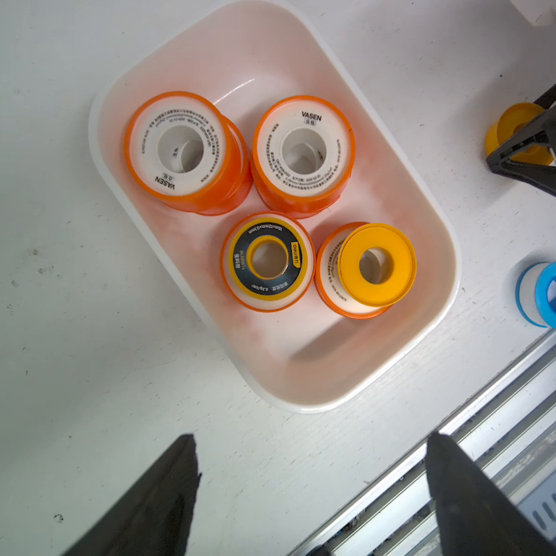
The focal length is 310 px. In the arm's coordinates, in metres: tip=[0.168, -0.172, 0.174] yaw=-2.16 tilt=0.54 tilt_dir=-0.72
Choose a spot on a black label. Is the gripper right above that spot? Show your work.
Black label: at (268, 260)
Going straight down, the gripper lands at: (308, 354)
Error right in the image ≈ -0.029 m
Error up in the image ≈ 0.069 m
Image right, in the arm's axes = (cos(yaw), sin(yaw)) = (cos(-2.16), sin(-2.16)) = (-0.556, -0.831)
Image up, in the arm's axes = (-sin(yaw), cos(yaw)) = (0.831, -0.556)
Move = error right · image right + error up · image up = -0.029 · (-0.556, -0.831) + 0.069 · (0.831, -0.556) = (0.073, -0.014) m
New position = tip + move = (0.168, -0.172) + (0.073, -0.014) = (0.241, -0.186) m
Length of the move = √(0.073² + (-0.014)²) = 0.074 m
Lined up (within 0.02 m)? 0.074 ≥ 0.02, so no
